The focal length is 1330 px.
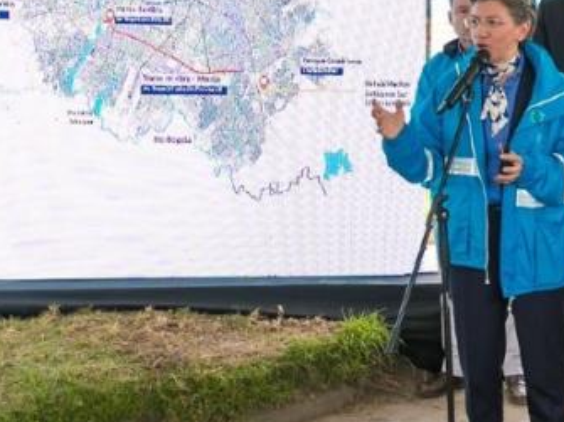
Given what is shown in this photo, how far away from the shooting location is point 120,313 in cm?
623

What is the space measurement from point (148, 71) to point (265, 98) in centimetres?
55

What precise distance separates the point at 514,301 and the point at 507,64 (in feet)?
2.50

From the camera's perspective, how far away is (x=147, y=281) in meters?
6.39

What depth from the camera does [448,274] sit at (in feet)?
14.0

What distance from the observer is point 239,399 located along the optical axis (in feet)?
17.3

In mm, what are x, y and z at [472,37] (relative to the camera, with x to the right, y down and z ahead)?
(596, -544, 4164)

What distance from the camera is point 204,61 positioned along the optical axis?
6316 mm

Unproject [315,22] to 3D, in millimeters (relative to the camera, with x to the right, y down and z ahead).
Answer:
(163, -877, 6280)

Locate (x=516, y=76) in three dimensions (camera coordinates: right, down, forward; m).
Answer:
(0.74, -0.43, 4.17)

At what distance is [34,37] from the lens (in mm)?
6292

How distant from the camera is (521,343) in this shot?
167 inches

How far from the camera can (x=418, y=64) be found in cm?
632

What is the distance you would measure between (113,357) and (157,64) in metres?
1.56

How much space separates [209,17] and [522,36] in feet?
7.98

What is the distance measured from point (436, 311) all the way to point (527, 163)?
6.79ft

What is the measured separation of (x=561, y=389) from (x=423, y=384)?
173 centimetres

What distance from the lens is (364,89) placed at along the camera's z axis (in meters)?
6.34
